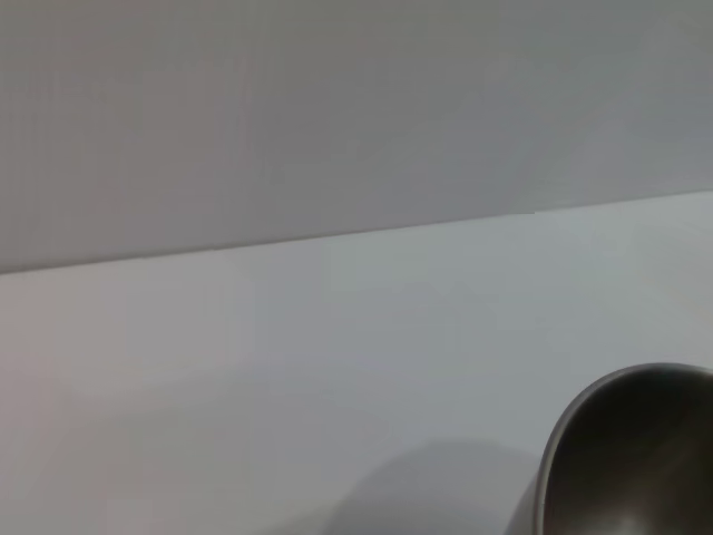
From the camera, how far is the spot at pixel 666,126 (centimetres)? Its depth is about 53.5 centimetres.
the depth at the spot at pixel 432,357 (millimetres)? 419 millimetres from the camera.
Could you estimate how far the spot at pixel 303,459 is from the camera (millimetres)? Estimated at 348 millimetres.
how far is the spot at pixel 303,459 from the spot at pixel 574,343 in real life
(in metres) About 0.210 metres.
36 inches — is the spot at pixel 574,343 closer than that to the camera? Yes.
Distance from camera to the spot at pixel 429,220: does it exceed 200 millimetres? Yes.
